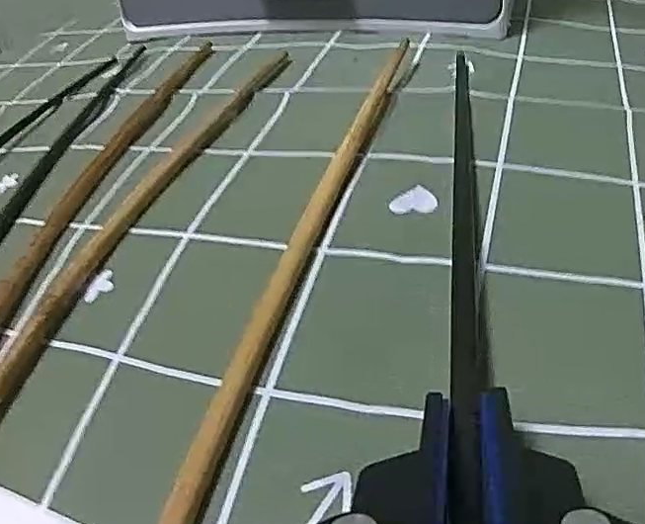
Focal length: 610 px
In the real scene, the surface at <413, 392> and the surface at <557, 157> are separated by eleven centimetres, point to point.
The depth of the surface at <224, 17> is thirty-three centimetres.
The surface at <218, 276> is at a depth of nineteen centimetres.
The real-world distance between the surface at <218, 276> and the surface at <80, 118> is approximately fifteen centimetres.
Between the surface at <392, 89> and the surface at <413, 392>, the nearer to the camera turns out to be the surface at <413, 392>.
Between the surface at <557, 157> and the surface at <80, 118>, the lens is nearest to the surface at <557, 157>.
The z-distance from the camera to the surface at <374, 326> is sixteen centimetres.
